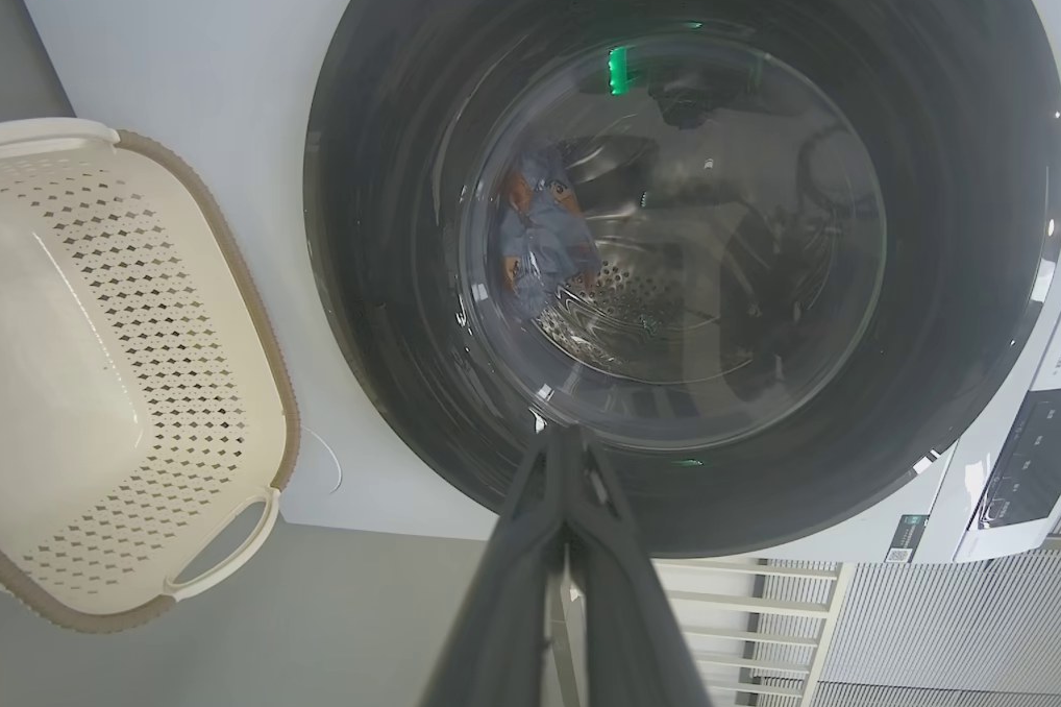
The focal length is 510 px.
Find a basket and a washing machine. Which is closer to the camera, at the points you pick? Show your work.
Basket: at (104, 408), depth ≈ 40.1 cm
Washing machine: at (767, 227), depth ≈ 35.2 cm
Depths: 35.2 < 40.1
Closer: washing machine
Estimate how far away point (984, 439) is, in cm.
37.2
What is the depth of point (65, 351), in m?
0.37
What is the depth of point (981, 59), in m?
0.24
